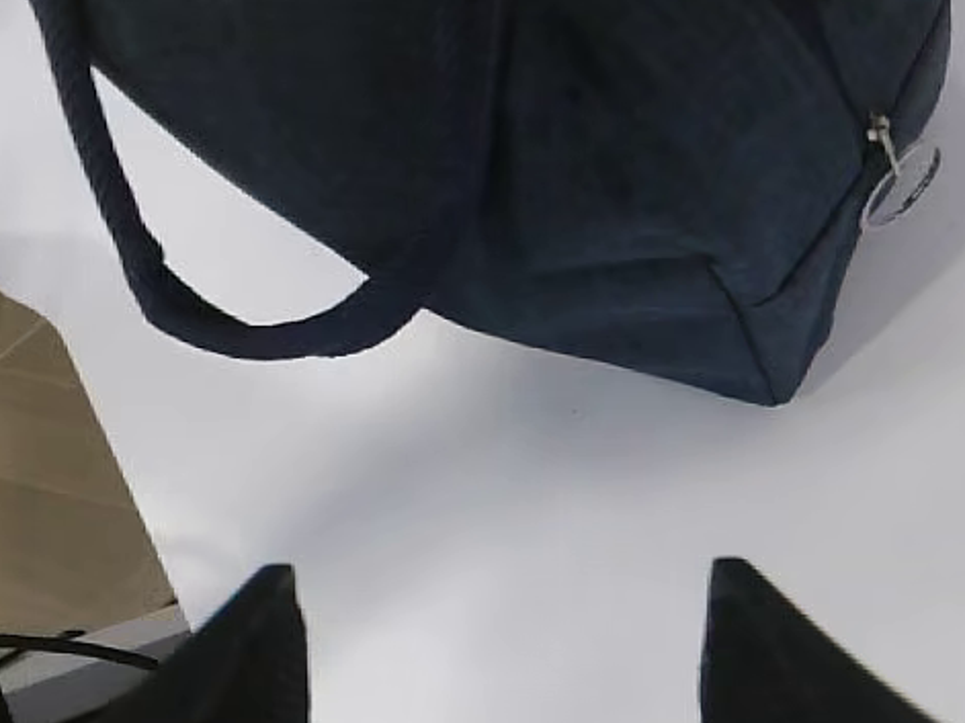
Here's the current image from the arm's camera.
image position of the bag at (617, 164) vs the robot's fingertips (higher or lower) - Higher.
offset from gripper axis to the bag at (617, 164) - Right 0.029m / up 0.033m.
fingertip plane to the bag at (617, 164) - 0.121m.
